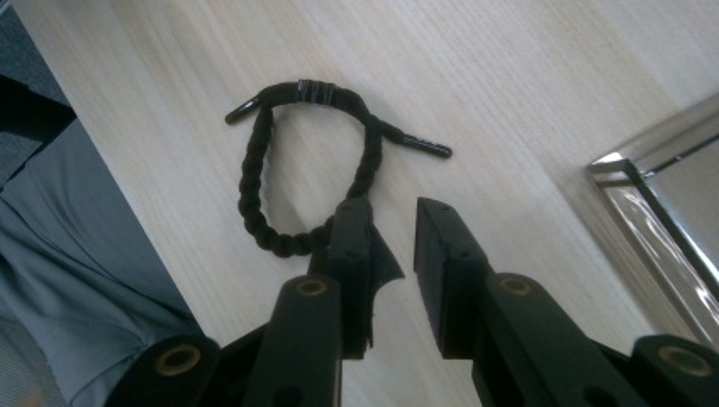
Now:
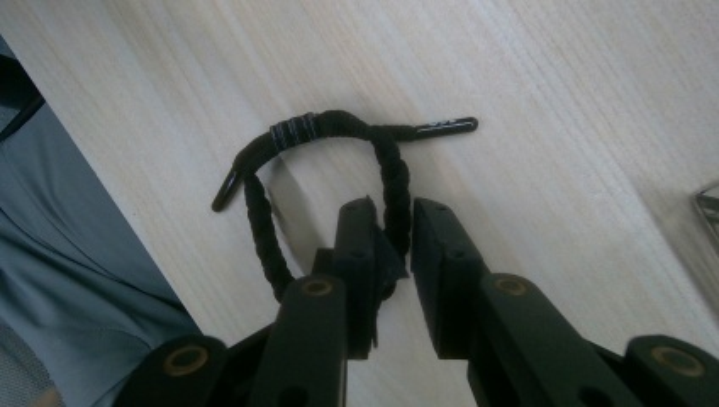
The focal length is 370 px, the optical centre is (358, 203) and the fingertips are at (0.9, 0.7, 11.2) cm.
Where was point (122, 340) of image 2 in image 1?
[117, 332]
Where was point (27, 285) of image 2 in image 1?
[35, 281]
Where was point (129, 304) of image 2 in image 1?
[127, 303]
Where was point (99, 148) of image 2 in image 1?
[113, 146]
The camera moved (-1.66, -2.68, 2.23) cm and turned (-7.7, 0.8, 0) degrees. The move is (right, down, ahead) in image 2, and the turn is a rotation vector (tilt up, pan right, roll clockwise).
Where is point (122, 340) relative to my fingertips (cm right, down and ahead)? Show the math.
In image 1: (117, 332)
Lens distortion: small
Without the rotation = (117, 332) rotated by (7.7, -0.8, 0) degrees = (119, 279)
Parallax in y = 279 - 340 = -61 px
Pixels from centre = 279 - 203 = 76 px
Depth = (focal length * move down - pixels from centre * move ahead) / parallax = (370 * (-2.68) - 76 * 2.23) / (-61) = (-991.6 - 169.48) / (-61) = -1161.08 / (-61) = 19.0 cm
Right of the camera ~ -12.3 cm
Down from the camera ~ 7.1 cm
Offset = (right, down, depth) - fingertips = (-12.3, 7.1, 19.0) - (0.9, 0.7, 11.2) = (-13.2, 6.4, 7.8) cm
Between the fingers? no
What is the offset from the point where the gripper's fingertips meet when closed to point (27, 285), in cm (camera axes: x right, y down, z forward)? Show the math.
In image 1: (35, 281)
Lens distortion: small
Without the rotation = (35, 281) rotated by (7.7, -0.8, 0) degrees = (32, 231)
Parallax in y = 231 - 285 = -54 px
Pixels from centre = 231 - 203 = 28 px
Depth = (focal length * move down - pixels from centre * move ahead) / parallax = (370 * (-2.68) - 28 * 2.23) / (-54) = (-991.6 - 62.44) / (-54) = -1054.04 / (-54) = 19.5 cm
Right of the camera ~ -17.6 cm
Down from the camera ~ 4.4 cm
Offset = (right, down, depth) - fingertips = (-17.6, 4.4, 19.5) - (0.9, 0.7, 11.2) = (-18.5, 3.7, 8.3) cm
Between the fingers? no
